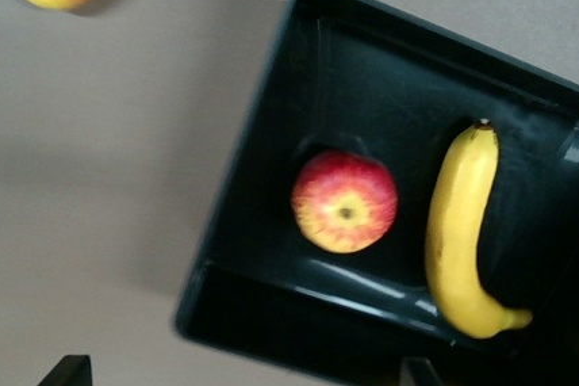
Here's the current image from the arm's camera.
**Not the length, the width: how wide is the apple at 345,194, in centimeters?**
7.4cm.

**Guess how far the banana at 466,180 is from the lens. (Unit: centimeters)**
39.0cm.

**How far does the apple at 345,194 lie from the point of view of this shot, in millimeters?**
359mm.

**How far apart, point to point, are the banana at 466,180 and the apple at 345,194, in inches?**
3.9in.

